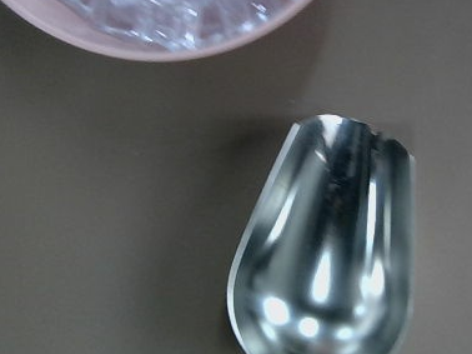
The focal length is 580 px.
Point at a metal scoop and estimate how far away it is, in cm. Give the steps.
Pixel: (319, 295)
Edges: (229, 277), (410, 284)
Size in pixels = sqrt((410 - 229)^2 + (284 - 277)^2) = 181 px
Actual size: about 10.0 cm
Distance = focal length * actual size / size in pixels = 580 * 10.0 / 181 = 32.0 cm
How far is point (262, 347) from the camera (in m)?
0.295
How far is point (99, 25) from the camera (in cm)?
29.2
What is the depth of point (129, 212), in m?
0.344
